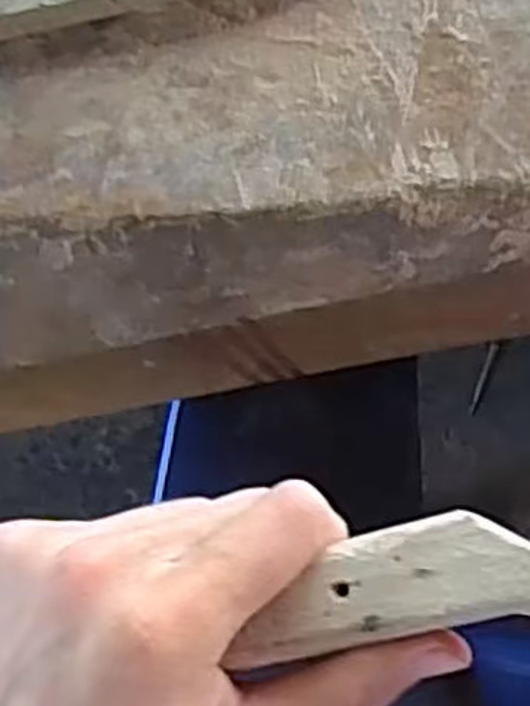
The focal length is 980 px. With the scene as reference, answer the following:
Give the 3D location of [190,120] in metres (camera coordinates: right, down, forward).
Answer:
(-0.026, -0.084, 0.357)

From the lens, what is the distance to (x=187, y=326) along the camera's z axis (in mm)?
385

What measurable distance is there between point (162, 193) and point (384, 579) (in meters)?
0.18

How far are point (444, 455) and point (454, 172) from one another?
2.301ft

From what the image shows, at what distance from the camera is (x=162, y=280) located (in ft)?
1.21

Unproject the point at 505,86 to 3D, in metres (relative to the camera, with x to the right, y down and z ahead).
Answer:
(0.085, -0.094, 0.337)

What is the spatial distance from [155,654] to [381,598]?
0.175 feet

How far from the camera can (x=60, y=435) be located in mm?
1090

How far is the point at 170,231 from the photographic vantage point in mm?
357

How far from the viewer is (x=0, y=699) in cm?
23.9

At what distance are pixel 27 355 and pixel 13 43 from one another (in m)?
0.12

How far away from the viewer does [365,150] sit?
34.3 centimetres

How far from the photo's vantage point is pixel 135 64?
0.36 m

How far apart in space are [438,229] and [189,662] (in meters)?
0.18

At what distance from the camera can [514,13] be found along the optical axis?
0.34 metres

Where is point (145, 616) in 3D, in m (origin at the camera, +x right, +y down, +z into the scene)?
(-0.026, 0.059, 0.223)

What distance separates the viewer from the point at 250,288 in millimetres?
367

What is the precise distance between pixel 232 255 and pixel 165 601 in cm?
16.4
